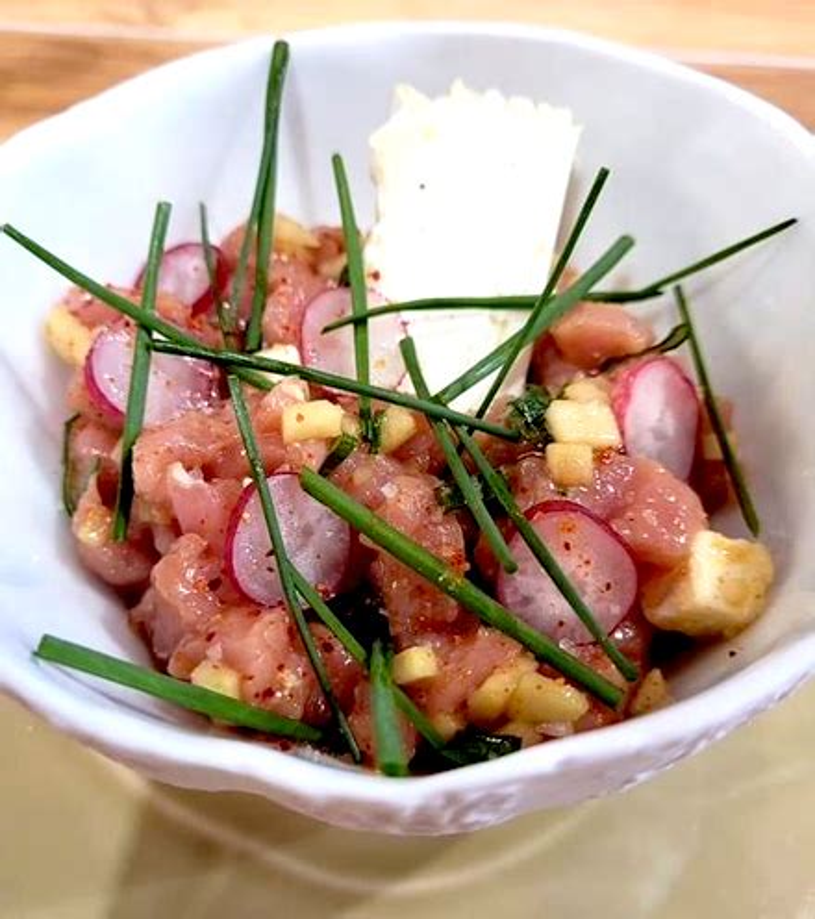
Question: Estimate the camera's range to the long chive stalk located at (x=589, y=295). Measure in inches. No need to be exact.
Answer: Approx. 12 inches.

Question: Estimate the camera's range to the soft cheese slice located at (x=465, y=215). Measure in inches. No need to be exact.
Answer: Approx. 13 inches.

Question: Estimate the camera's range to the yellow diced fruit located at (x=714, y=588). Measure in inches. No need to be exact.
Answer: Approx. 11 inches.

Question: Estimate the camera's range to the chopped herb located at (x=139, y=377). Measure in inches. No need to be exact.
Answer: Approx. 11 inches.

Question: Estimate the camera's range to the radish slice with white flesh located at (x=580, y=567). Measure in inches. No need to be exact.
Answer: Approx. 11 inches.

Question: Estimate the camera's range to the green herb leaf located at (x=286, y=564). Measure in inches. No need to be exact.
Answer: Approx. 10 inches.

